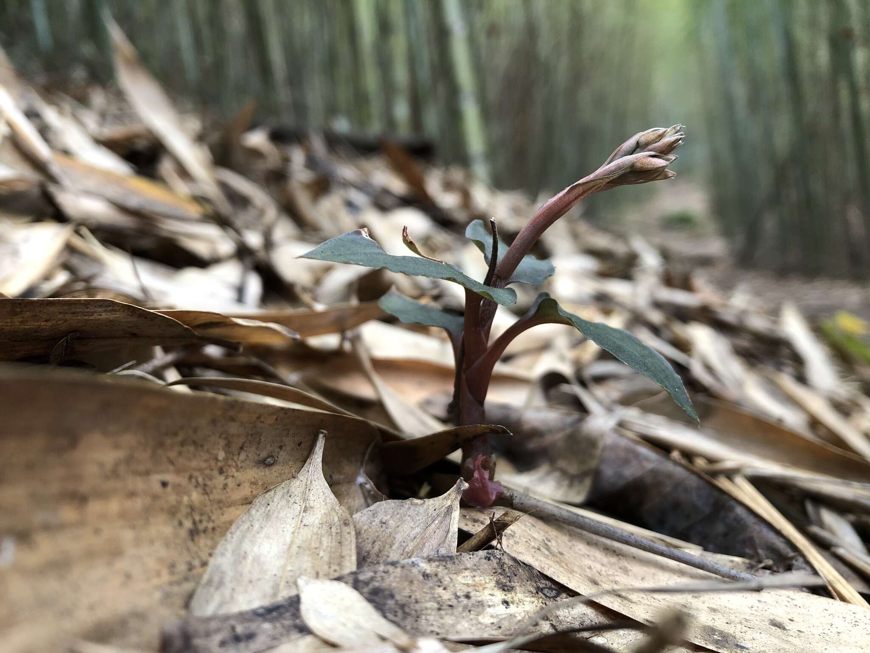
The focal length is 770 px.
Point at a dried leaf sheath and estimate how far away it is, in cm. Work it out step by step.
Position in the image: (279, 544)
Opposite edges: (194, 614), (333, 497)
Size in pixels = √((333 − 194)² + (614 − 497)²) = 182 px
Real size ≈ 2.7 cm
Depth = focal length × real size / size in pixels = 770 × 2.7 / 182 = 11.4 cm
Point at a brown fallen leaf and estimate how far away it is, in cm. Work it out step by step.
Position in the image: (640, 485)
Opposite edges: (486, 409), (805, 563)
Size in pixels = √((805 − 486)² + (563 − 409)²) = 354 px
Real size ≈ 7.9 cm
Depth = focal length × real size / size in pixels = 770 × 7.9 / 354 = 17.2 cm
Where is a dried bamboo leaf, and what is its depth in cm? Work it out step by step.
Position in the image: (161, 114)
Opposite edges: (103, 16), (225, 211)
Size in pixels = √((225 − 103)² + (211 − 16)²) = 230 px
Real size ≈ 9.9 cm
Depth = focal length × real size / size in pixels = 770 × 9.9 / 230 = 33.1 cm
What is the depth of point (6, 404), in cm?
9.3
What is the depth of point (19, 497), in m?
0.10
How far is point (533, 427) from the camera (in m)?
0.19
